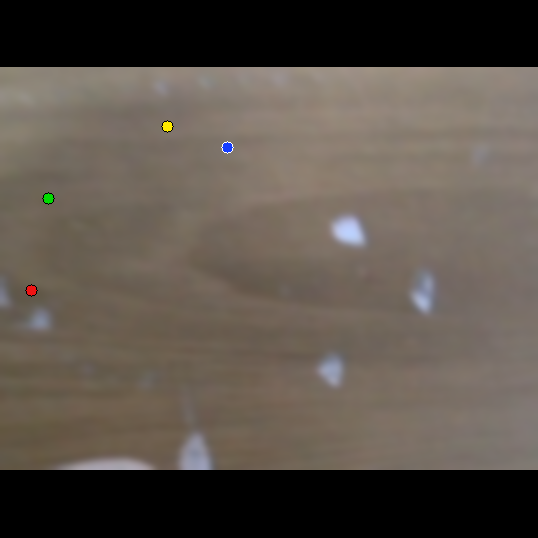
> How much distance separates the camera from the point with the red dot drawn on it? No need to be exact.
About 15 cm
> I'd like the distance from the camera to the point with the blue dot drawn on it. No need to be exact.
About 15 cm
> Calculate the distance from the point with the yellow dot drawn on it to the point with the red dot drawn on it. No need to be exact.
About 5 cm
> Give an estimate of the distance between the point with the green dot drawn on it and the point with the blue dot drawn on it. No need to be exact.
About 4 cm
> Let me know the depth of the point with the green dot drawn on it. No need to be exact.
About 15 cm
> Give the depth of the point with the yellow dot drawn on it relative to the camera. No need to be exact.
About 15 cm
